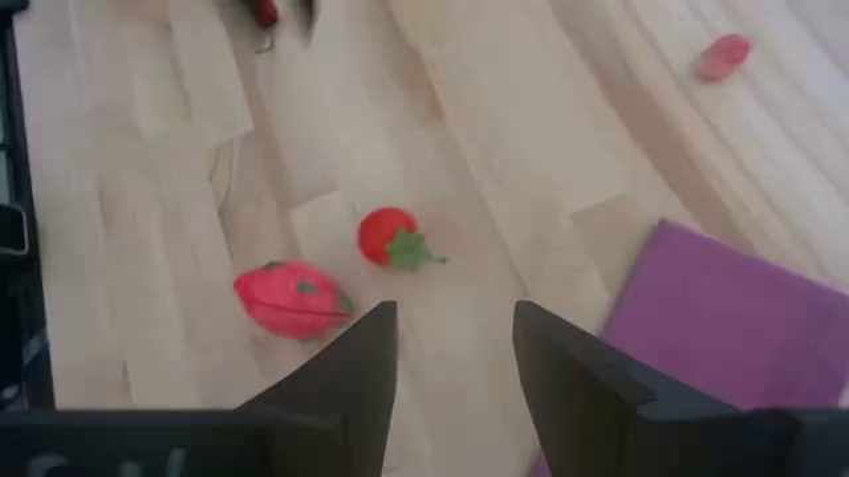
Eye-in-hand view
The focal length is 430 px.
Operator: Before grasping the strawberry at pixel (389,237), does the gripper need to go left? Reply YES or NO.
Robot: YES
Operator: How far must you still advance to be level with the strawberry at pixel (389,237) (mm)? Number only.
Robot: 155
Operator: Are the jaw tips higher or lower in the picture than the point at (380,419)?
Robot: higher
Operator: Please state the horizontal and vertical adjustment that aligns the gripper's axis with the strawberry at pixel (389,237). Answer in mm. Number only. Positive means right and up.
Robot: -31, -37
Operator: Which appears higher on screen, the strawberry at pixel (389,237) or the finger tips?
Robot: the strawberry at pixel (389,237)
